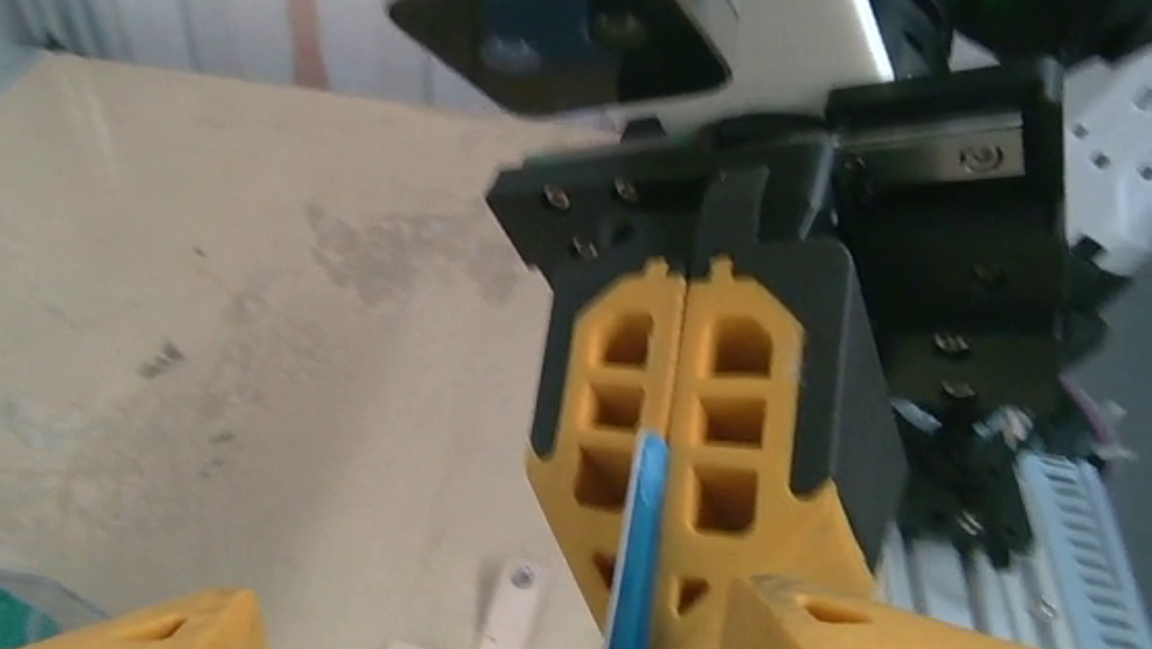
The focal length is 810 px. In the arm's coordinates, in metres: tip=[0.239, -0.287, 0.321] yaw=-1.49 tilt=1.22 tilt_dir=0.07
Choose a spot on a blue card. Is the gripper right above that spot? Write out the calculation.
Blue card: at (629, 645)
Where the gripper would land: below the image
Offset right in the image ≈ 0.021 m
Offset up in the image ≈ 0.006 m
Image right, in the arm's axes = (cos(yaw), sin(yaw)) = (cos(-1.49), sin(-1.49)) = (0.081, -0.997)
Image up, in the arm's axes = (-sin(yaw), cos(yaw)) = (0.997, 0.081)
Move = offset right · image right + offset up · image up = 0.021 · (0.081, -0.997) + 0.006 · (0.997, 0.081) = (0.008, -0.020) m
New position = tip + move = (0.239, -0.287) + (0.008, -0.020) = (0.247, -0.307) m
Length of the move = √(0.008² + (-0.020)²) = 0.022 m
Lined up (within 0.02 m)? 0.022 ≥ 0.02, so no
